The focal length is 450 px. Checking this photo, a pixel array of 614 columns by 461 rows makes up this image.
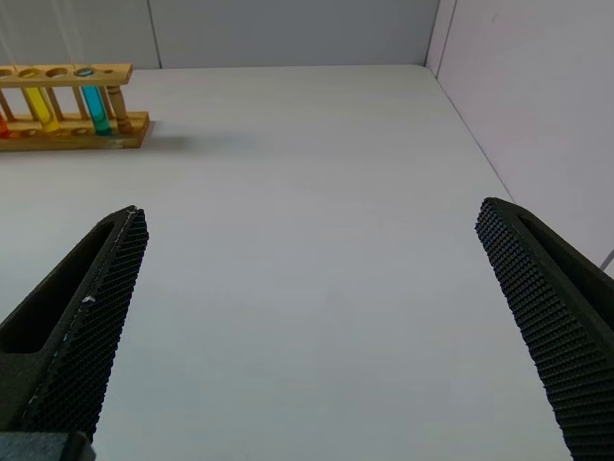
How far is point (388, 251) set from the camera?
0.399 metres

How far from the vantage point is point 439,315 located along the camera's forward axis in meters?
0.344

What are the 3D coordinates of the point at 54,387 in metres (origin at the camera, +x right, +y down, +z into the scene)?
(-0.038, 0.023, 0.064)

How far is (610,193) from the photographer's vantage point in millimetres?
352

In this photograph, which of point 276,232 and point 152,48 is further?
point 152,48

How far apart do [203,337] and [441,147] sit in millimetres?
386

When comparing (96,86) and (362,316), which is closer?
(362,316)

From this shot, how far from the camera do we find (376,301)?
350 millimetres

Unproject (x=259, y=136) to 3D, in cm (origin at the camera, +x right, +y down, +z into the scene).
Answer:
(-6.0, -11.7, 55.6)

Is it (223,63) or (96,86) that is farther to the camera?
(223,63)

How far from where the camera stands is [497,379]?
30.3cm

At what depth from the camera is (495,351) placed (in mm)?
322

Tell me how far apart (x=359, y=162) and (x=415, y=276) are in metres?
0.184

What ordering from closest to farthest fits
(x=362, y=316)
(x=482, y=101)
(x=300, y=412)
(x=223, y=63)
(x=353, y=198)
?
(x=300, y=412)
(x=362, y=316)
(x=353, y=198)
(x=482, y=101)
(x=223, y=63)

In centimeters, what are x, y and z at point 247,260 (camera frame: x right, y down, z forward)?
(-5.1, 2.5, 37.6)

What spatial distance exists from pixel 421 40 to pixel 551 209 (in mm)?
436

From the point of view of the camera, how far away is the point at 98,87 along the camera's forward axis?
48.2 centimetres

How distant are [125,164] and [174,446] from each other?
350 millimetres

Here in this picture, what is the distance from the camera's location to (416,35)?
73.8cm

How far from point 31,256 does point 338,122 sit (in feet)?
1.300

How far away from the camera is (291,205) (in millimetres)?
445

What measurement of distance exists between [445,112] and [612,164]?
0.308 m

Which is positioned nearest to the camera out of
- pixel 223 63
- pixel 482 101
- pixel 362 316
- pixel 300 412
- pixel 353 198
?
pixel 300 412
